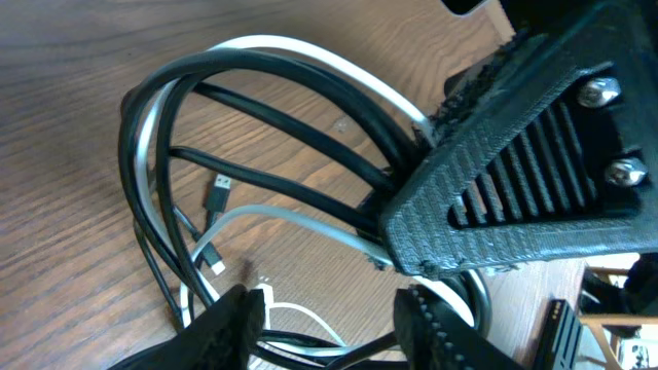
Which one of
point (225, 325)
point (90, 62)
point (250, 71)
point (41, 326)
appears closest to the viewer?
point (225, 325)

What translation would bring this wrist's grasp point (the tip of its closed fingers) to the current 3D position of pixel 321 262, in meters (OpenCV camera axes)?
(-0.009, 0.042, 0.233)

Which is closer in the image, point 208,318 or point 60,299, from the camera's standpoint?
point 208,318

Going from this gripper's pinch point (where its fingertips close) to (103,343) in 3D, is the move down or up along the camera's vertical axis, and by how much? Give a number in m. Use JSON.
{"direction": "down", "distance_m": 0.072}

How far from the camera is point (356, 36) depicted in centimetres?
44.5

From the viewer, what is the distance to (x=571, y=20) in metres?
0.077

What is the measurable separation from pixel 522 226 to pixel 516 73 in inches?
1.41

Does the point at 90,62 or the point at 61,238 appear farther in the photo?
the point at 90,62

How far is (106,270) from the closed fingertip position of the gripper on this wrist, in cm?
20.8

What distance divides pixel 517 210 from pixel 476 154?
0.059 feet

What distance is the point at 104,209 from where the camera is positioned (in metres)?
0.239

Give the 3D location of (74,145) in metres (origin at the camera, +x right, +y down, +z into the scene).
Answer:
(-0.186, -0.029, 0.239)

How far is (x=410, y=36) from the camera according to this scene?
1.699ft

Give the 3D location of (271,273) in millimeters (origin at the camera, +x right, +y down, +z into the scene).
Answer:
(-53, 79, 297)

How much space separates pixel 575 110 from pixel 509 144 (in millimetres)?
19

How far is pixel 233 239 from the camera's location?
28.6cm

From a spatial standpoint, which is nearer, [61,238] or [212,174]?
[61,238]

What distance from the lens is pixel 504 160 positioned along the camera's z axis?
0.080m

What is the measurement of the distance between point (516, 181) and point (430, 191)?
0.075 ft

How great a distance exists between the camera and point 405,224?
0.075m

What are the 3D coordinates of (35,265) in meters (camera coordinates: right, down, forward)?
(-0.189, 0.051, 0.211)

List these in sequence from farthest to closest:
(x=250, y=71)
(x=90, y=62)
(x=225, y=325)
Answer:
(x=250, y=71) > (x=90, y=62) > (x=225, y=325)

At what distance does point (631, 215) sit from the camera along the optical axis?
0.079m

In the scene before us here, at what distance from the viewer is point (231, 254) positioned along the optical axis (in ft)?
0.925

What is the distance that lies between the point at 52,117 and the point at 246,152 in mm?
143

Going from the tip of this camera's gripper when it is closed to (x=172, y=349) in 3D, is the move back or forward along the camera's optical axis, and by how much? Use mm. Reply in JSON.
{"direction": "back", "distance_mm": 36}

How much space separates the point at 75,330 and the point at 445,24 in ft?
2.137
